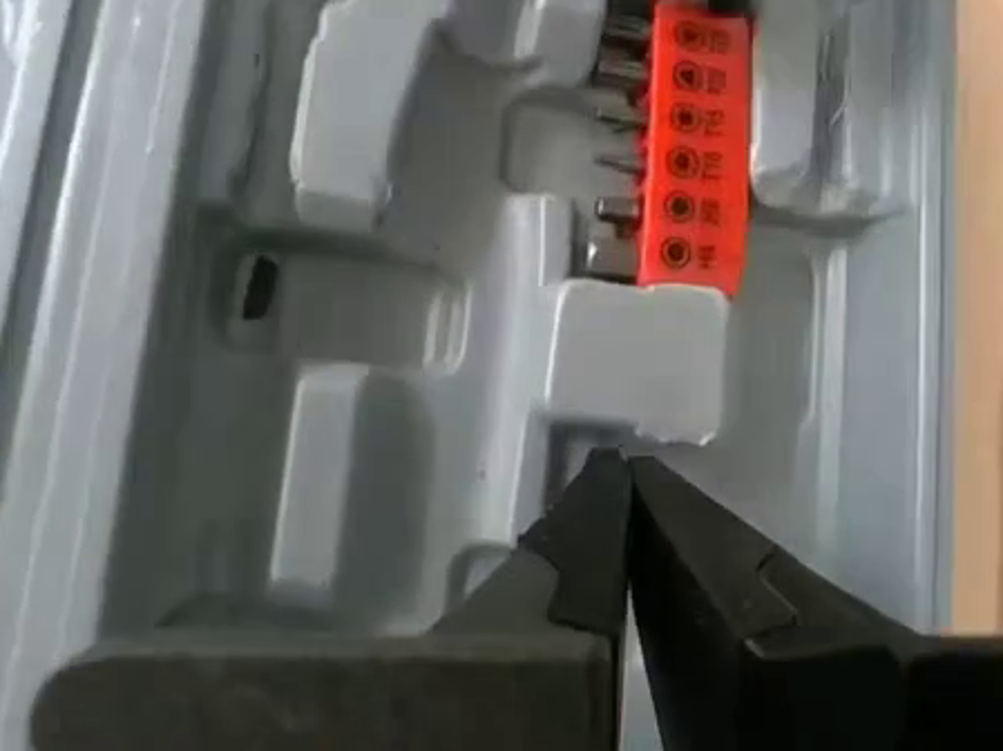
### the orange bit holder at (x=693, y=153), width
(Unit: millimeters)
17 millimeters

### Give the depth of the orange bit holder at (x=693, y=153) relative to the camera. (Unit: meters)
0.116 meters

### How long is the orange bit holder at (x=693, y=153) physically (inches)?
1.8 inches

